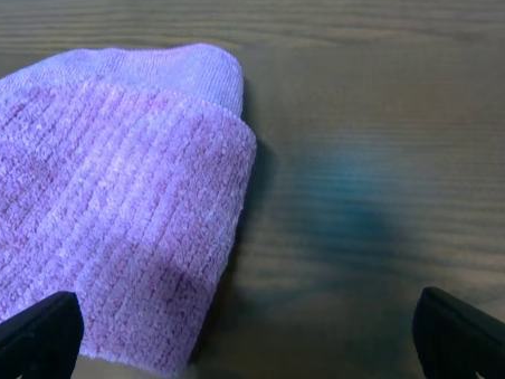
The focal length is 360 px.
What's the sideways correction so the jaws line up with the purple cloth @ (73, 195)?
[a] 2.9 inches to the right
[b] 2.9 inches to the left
b
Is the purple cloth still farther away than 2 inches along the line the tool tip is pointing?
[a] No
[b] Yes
b
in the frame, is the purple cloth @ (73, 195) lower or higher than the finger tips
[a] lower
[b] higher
b
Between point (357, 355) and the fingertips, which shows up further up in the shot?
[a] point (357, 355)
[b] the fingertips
b
